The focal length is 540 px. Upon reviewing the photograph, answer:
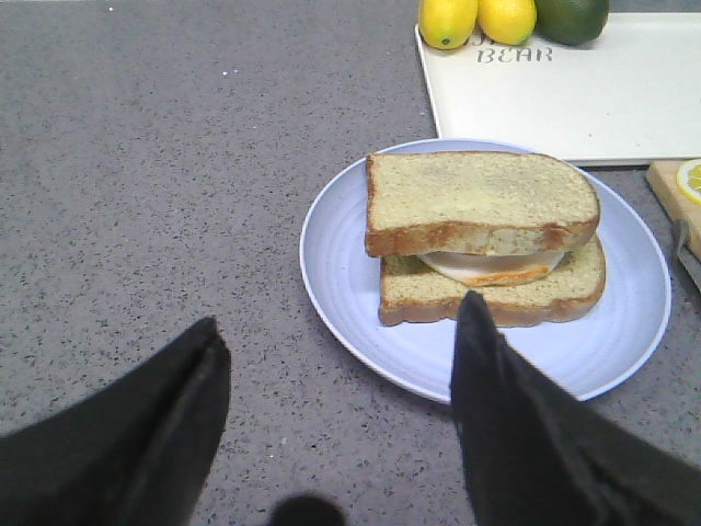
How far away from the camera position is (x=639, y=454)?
0.234 feet

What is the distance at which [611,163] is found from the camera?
0.434 m

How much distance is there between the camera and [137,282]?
0.365 meters

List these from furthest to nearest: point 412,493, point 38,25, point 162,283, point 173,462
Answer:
point 38,25 → point 162,283 → point 412,493 → point 173,462

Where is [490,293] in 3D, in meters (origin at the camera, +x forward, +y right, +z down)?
(0.325, 0.084, 0.033)

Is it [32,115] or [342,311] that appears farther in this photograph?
[32,115]

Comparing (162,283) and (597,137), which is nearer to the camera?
(162,283)

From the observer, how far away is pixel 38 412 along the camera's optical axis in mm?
300

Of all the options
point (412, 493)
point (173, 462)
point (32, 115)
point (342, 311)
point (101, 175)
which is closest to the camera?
point (173, 462)

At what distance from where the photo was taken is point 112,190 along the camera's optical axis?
43.0 centimetres

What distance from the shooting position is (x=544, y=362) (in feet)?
1.042

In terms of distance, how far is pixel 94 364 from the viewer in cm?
32.1

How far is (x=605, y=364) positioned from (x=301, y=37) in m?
0.472

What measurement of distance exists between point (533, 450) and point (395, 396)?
0.232 metres

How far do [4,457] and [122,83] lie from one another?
21.44 inches

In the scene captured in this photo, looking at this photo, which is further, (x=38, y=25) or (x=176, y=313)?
(x=38, y=25)

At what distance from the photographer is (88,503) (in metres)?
0.064

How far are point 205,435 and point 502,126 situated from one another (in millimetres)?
436

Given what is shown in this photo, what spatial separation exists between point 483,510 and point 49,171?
45.4cm

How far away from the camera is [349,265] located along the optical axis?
36.7 centimetres

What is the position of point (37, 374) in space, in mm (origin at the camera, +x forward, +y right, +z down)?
(316, -183, 79)

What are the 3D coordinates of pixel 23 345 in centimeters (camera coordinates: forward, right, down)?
(33.0, -20.0, 6.5)

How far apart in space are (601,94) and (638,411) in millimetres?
326
